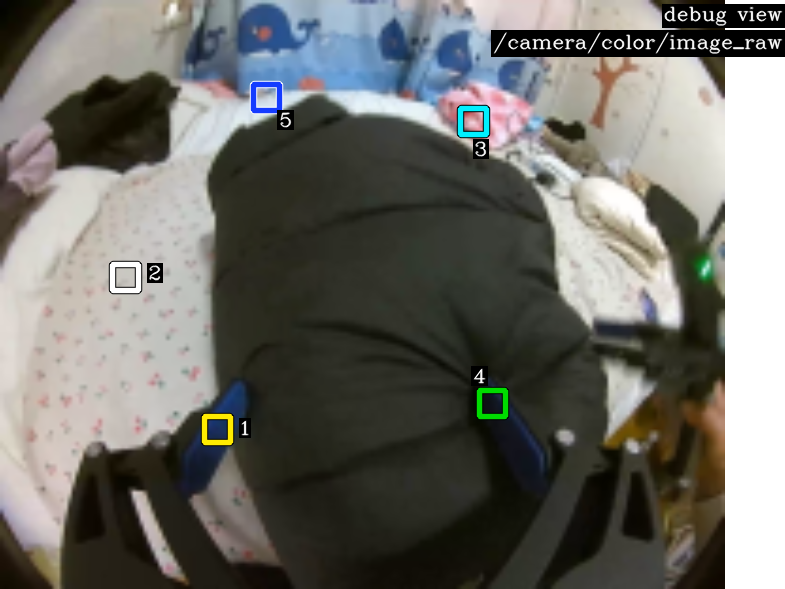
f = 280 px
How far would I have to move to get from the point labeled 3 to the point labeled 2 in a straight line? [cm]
95.5 cm
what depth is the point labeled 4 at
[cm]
9.3 cm
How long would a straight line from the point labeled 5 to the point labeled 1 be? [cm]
99.3 cm
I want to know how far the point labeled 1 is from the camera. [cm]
7.8 cm
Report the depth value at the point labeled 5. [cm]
69.5 cm
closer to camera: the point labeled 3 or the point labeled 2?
The point labeled 2
